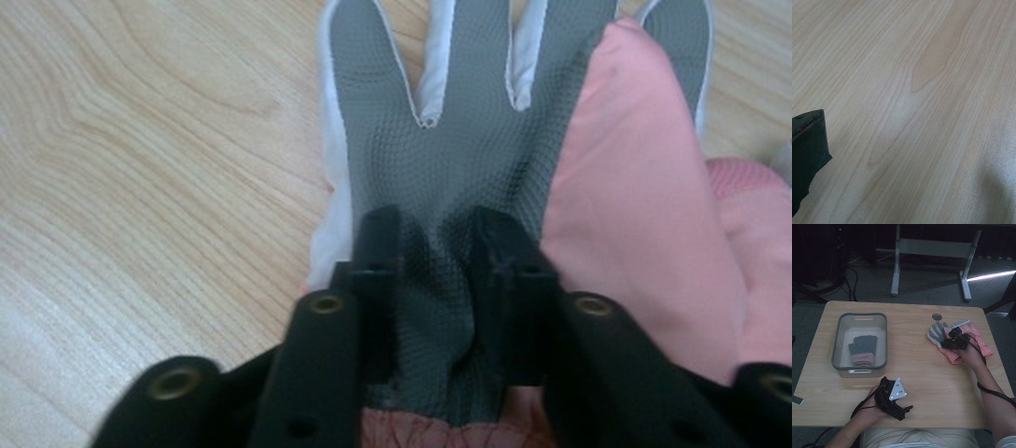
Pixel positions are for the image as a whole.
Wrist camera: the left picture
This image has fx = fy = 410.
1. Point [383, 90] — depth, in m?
0.117 meters
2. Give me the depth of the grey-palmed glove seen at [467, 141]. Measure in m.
0.119 meters
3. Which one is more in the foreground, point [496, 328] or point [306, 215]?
point [496, 328]
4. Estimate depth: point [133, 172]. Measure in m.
0.131 meters
